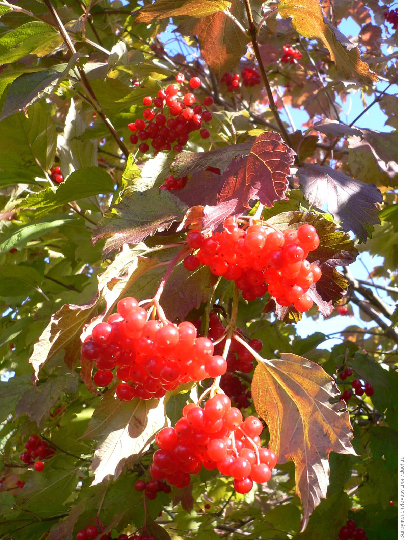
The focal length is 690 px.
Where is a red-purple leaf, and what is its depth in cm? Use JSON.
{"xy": [342, 198], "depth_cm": 36.6}
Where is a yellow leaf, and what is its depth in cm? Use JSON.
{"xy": [302, 421], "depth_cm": 27.9}
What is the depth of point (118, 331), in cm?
25.8
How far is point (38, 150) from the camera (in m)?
0.489
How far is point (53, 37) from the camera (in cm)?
41.9
